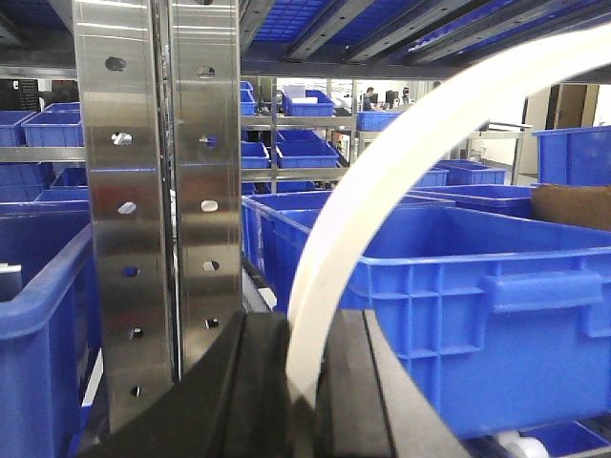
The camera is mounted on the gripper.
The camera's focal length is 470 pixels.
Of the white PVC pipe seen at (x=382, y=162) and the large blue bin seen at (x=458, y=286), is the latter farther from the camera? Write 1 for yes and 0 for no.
1
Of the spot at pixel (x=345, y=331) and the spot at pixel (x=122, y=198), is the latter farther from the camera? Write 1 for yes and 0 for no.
1
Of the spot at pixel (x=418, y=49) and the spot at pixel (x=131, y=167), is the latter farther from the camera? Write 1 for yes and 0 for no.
0
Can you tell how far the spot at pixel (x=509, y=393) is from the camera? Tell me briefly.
It's roughly 41.7 centimetres from the lens.
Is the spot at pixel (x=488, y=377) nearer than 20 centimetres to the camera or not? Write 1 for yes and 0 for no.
0
